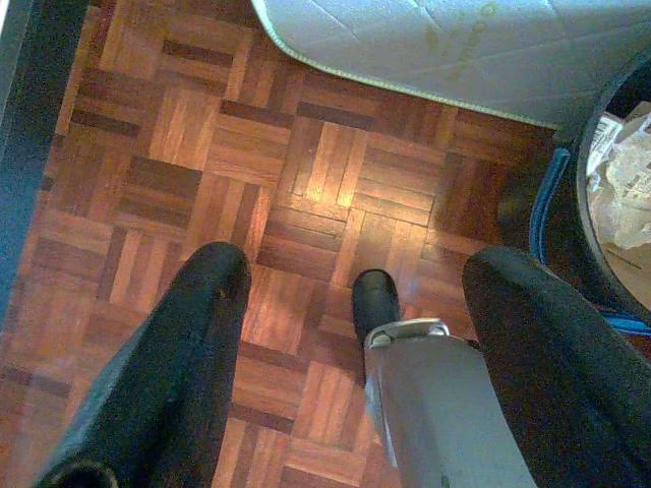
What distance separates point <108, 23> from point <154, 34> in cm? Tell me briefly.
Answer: About 8 cm.
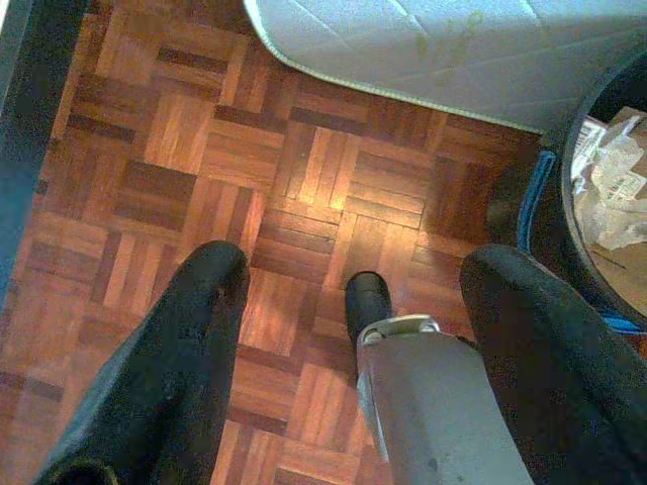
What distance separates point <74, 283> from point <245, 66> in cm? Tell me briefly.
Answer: About 45 cm.
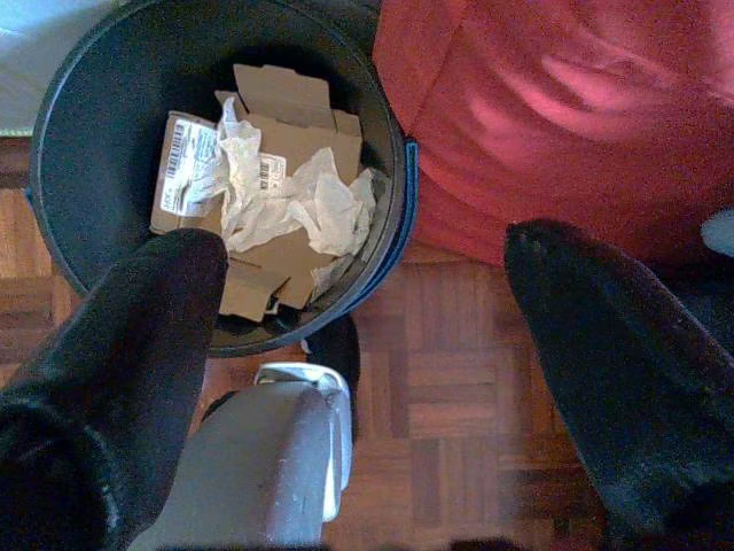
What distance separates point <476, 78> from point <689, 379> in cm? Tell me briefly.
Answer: About 24 cm.
